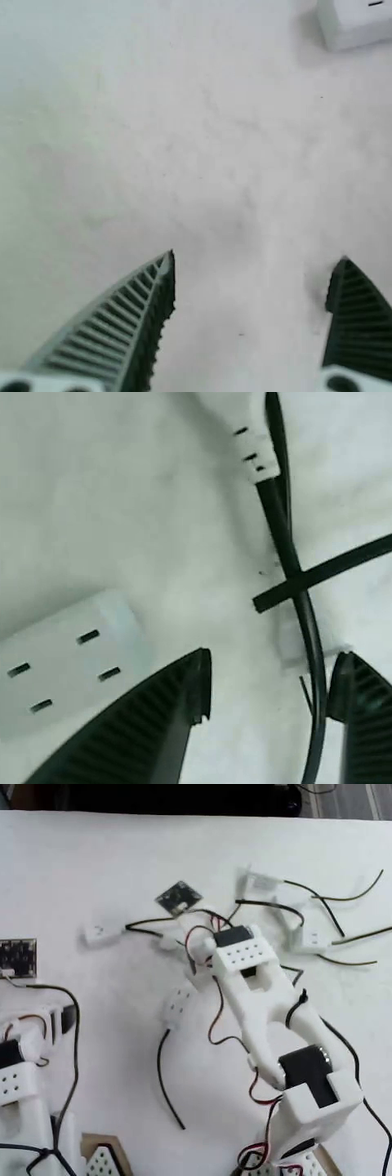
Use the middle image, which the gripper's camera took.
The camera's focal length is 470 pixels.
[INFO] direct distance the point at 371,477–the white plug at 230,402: 4.9 centimeters.
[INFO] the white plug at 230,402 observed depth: 13.5 centimeters.
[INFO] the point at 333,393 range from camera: 13.9 centimeters.
